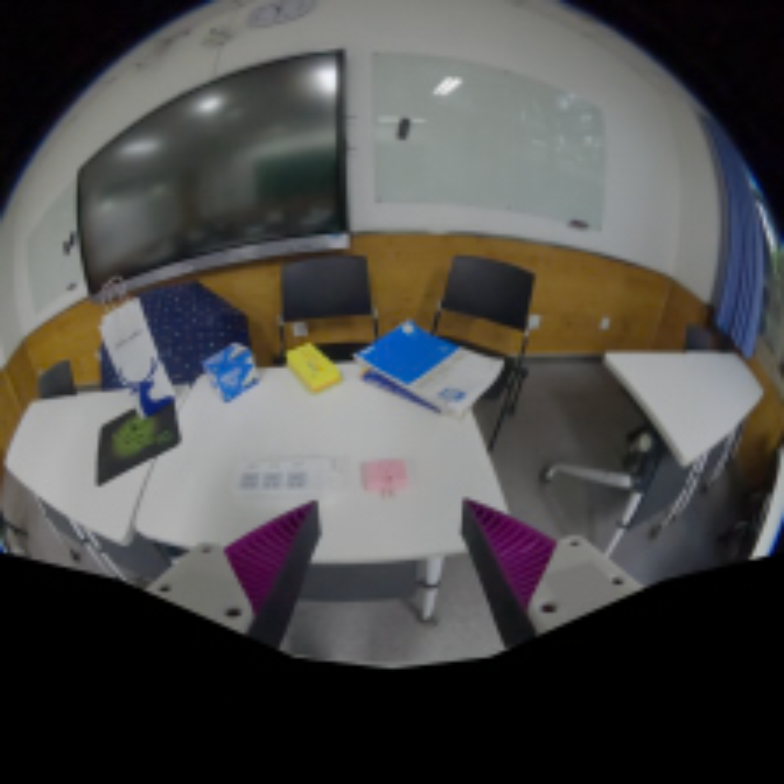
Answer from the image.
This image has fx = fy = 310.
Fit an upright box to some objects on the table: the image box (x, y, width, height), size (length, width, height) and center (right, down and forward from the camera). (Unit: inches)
pink sticky note pad: [360, 458, 50, 36]; [3.1, 1.9, 1.0]; [-0.4, 5.7, 20.1] in

